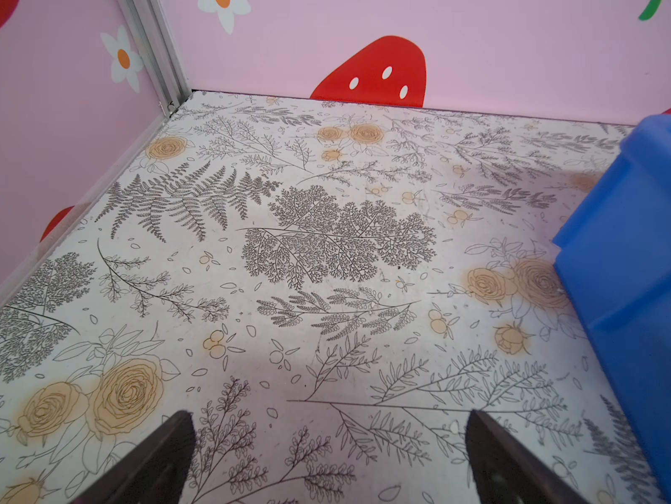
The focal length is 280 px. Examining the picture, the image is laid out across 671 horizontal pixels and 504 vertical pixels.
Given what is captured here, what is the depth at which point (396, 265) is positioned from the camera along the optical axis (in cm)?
21.5

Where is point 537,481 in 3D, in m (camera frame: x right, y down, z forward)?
(0.046, 0.049, 0.062)

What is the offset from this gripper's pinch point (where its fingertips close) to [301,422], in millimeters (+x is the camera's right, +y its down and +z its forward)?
(-16, 32, 58)

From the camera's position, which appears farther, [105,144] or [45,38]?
[105,144]

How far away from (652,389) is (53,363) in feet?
1.078

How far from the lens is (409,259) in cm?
21.8

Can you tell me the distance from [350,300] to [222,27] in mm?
375

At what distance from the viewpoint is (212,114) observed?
346 mm

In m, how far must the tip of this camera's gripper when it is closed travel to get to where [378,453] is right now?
0.070

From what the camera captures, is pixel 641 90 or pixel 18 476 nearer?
pixel 18 476

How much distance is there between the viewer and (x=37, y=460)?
13.7cm

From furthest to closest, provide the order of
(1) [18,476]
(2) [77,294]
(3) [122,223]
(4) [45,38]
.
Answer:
(4) [45,38] > (3) [122,223] > (2) [77,294] > (1) [18,476]

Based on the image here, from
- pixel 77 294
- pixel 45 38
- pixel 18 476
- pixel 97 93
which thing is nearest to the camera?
pixel 18 476

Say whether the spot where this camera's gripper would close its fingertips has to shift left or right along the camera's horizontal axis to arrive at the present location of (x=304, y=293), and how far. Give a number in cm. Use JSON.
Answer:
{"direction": "left", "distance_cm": 2.0}

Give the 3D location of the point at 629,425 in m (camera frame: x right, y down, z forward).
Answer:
(0.158, 0.087, 0.149)

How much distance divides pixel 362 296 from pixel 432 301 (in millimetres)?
49

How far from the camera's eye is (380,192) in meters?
0.265

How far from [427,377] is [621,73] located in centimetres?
42.8

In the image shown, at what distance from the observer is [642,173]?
140 millimetres

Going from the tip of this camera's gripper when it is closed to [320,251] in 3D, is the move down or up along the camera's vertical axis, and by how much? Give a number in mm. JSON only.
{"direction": "up", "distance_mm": 55}

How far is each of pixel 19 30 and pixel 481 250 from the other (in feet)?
1.371

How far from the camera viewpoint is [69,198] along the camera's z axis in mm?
286

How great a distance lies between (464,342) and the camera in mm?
178

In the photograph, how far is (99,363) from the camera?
0.547 feet

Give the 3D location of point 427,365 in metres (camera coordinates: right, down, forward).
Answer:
(0.056, 0.065, 0.169)

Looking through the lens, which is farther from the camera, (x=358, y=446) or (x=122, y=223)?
(x=122, y=223)

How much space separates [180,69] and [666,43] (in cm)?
58.3
